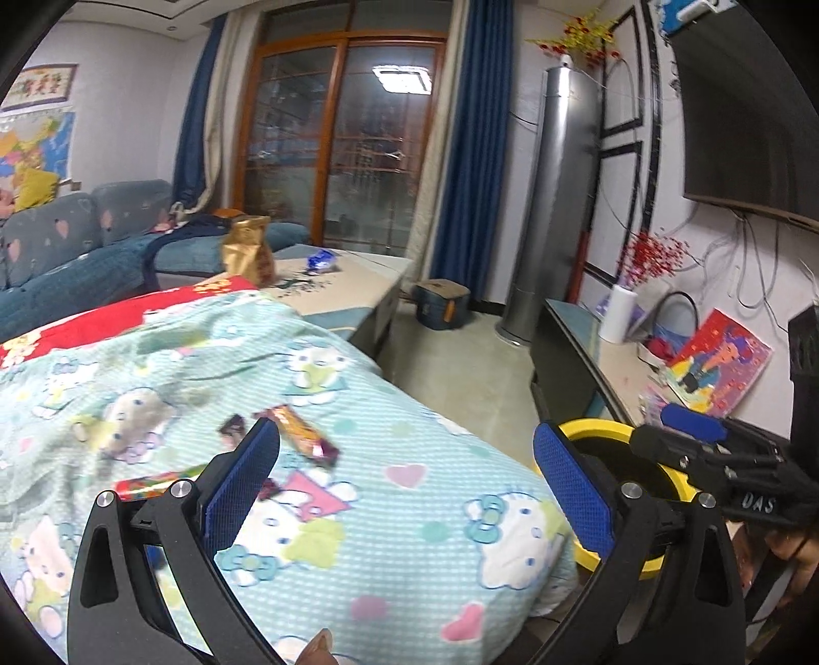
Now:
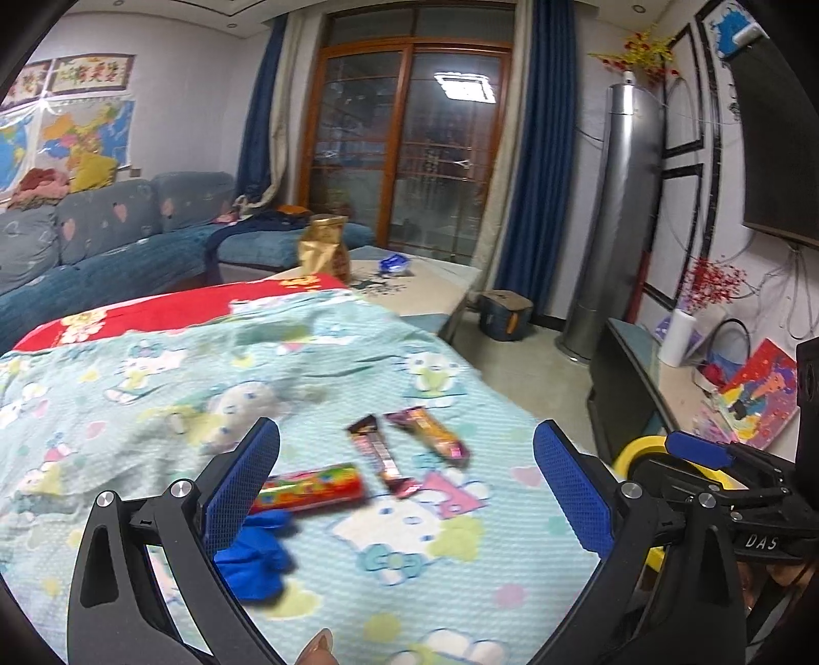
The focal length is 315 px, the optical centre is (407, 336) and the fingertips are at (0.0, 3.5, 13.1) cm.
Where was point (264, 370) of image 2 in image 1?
[154, 376]
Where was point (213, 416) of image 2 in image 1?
[108, 423]
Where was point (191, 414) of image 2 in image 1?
[90, 422]
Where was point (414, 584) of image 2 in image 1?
[266, 587]
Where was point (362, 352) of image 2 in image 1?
[246, 352]
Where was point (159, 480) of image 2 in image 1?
[66, 484]
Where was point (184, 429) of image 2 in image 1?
[85, 437]
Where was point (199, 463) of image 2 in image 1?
[97, 467]
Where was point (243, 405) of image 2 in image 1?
[131, 411]
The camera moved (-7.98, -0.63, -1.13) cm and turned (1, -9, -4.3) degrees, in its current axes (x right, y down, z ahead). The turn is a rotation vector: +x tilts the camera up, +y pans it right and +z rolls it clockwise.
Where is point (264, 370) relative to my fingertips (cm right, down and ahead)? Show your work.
Same point in image 1: (154, 376)
Lens distortion: too large to triangulate
Depth by eye ≈ 28.8 cm
Right of the camera ≈ -14.2 cm
Down from the camera ≈ 3.4 cm
From the fingertips = (right, down, depth) - fingertips = (-14.2, 3.4, 28.8) - (0.0, 3.5, 13.1) = (-14.2, -0.1, 15.7) cm
Would the fingertips close on that exact spot? no
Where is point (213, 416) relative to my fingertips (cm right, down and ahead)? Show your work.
Same point in image 1: (108, 423)
Lens distortion: too large to triangulate
Depth by eye ≈ 23.1 cm
Right of the camera ≈ -17.0 cm
Down from the camera ≈ 7.0 cm
From the fingertips = (right, down, depth) - fingertips = (-17.0, 7.0, 23.1) - (0.0, 3.5, 13.1) = (-17.0, 3.5, 10.0) cm
Would the fingertips close on that exact spot? no
